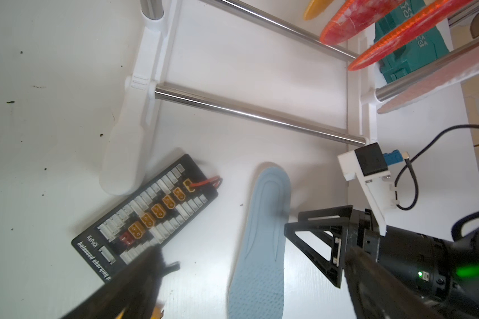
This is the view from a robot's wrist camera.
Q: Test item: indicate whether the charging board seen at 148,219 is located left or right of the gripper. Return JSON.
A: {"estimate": "left"}
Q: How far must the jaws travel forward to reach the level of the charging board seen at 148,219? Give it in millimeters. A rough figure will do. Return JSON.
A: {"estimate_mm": 96}
